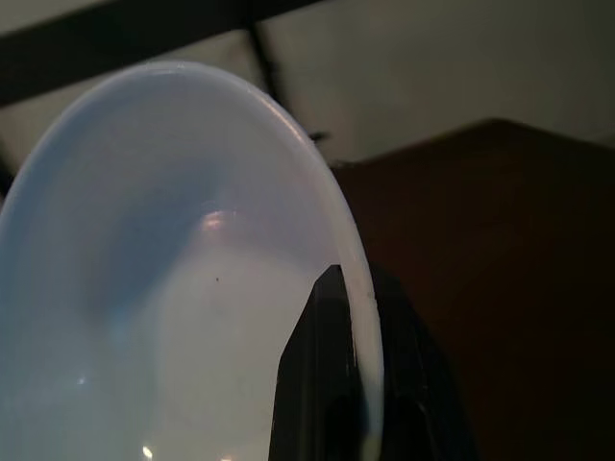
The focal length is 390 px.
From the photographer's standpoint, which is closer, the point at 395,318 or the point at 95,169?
the point at 395,318

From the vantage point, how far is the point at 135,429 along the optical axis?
13.2cm

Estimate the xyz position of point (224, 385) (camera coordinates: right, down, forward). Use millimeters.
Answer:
(-27, 52, 126)

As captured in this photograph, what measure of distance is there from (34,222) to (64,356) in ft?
0.163

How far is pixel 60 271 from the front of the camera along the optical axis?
14.2 centimetres

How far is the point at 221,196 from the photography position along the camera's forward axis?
0.132m

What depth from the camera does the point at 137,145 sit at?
0.128 m

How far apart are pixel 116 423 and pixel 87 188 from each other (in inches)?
3.24

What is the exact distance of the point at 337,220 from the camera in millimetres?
76

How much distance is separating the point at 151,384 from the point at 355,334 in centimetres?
9.8

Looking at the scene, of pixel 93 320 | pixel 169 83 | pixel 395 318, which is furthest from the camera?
pixel 93 320

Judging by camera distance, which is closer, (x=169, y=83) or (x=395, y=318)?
(x=395, y=318)

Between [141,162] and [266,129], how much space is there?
6.2 cm

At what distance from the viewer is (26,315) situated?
0.452 feet

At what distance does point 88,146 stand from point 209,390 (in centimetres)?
8.9

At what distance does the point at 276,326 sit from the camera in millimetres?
118

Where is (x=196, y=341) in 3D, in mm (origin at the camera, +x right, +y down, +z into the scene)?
(-39, 40, 133)

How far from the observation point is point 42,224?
0.136 metres

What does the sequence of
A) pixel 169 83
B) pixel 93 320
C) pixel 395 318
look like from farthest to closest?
1. pixel 93 320
2. pixel 169 83
3. pixel 395 318

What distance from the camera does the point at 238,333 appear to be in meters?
0.125

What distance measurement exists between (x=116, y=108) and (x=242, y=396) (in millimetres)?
97

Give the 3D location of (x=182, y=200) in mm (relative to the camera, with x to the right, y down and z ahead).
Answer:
(-45, -9, 138)
